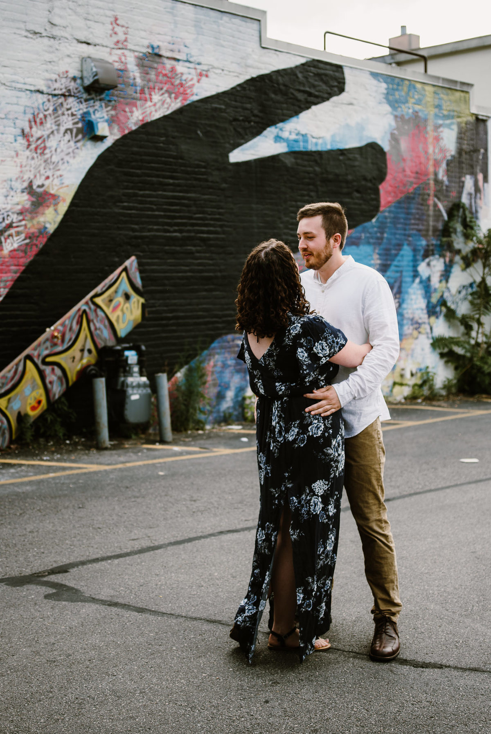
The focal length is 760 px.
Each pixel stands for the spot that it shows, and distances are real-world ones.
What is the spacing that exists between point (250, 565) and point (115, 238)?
20.5ft

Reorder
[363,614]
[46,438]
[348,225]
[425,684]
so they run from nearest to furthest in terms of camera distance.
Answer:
[425,684]
[363,614]
[46,438]
[348,225]

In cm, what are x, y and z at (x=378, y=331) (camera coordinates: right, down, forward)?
(63, -17, 361)

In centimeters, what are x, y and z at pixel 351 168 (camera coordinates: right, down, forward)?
(183, -342, 1309)

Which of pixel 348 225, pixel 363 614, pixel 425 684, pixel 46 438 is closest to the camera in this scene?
pixel 425 684

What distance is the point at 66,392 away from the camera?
31.9ft

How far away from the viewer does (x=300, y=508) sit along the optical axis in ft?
11.2

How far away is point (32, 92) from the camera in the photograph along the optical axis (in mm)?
9172

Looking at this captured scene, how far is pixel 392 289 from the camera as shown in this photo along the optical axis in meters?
14.2

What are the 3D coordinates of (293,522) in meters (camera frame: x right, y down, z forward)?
(0.21, 0.70, 3.43)

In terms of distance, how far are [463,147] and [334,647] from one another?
13474 mm

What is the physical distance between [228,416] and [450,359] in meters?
5.51

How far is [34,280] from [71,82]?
2.54 m

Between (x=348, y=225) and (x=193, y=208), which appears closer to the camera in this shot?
(x=193, y=208)

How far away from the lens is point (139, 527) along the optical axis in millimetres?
5773

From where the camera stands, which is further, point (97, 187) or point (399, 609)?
point (97, 187)

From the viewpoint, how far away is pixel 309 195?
40.8ft

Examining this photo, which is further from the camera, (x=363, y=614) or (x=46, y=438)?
(x=46, y=438)

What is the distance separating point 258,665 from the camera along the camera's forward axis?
3436 millimetres

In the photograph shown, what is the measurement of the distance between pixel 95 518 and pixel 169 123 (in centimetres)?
642

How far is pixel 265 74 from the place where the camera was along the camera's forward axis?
457 inches

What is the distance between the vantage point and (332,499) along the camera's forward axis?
3461mm

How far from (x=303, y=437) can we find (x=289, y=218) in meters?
9.12
